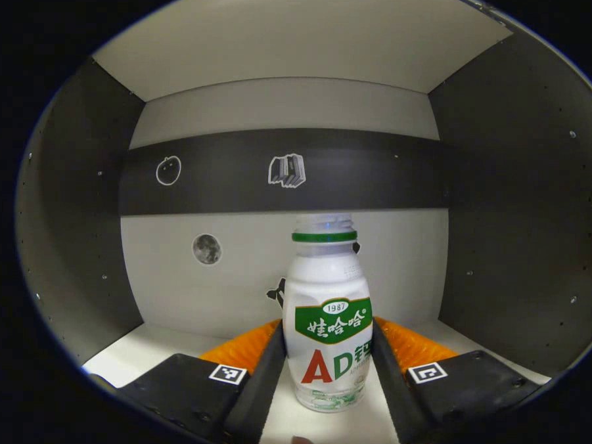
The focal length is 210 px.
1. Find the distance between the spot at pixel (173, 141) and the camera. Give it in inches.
9.5 in.
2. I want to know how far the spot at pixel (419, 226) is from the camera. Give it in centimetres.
25.2 cm.
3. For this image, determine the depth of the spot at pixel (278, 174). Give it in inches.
9.7 in.
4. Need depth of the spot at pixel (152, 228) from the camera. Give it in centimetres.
24.5 cm.
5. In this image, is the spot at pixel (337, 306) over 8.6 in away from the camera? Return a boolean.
False
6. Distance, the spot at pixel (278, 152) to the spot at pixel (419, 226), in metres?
0.218 m.
